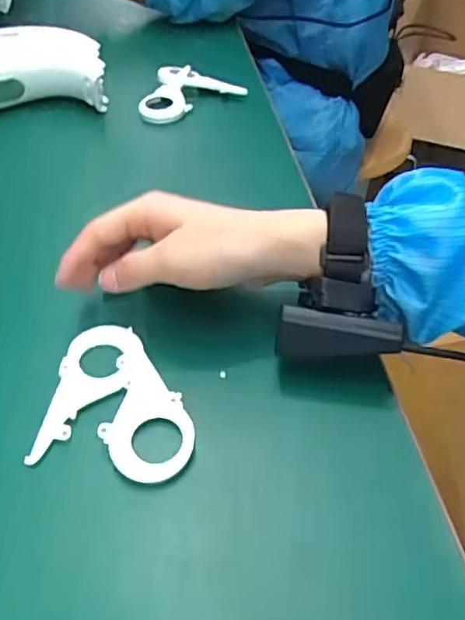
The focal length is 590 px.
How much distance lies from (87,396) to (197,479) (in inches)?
5.93

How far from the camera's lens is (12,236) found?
2.249ft

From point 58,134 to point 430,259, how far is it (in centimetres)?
41.9

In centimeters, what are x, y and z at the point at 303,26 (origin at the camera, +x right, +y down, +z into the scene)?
(9.7, -38.8, 79.7)

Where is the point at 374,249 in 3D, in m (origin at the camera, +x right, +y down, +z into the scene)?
(0.080, -0.034, 0.334)

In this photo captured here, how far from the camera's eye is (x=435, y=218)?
0.324 meters

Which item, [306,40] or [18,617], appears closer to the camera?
[18,617]

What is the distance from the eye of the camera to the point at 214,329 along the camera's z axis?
0.382 meters

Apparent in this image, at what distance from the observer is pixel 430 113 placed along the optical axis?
121.0 centimetres

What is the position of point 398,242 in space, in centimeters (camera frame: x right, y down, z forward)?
(9.2, -3.8, 32.9)

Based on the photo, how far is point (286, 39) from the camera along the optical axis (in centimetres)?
83.5

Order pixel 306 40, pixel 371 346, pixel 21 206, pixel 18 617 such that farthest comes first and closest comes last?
pixel 306 40 > pixel 21 206 > pixel 18 617 > pixel 371 346

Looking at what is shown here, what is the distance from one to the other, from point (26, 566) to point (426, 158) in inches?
45.23

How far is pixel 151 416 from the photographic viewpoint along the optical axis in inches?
13.22

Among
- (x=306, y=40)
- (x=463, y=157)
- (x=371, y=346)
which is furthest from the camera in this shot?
(x=463, y=157)

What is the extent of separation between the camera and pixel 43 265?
0.709m

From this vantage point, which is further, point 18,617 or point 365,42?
point 365,42

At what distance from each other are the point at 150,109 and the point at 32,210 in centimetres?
19.7

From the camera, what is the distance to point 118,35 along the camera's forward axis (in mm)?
727

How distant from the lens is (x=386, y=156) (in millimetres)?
1131

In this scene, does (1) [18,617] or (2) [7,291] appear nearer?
(1) [18,617]

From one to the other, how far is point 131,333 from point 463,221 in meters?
0.204

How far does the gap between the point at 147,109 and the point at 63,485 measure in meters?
0.347
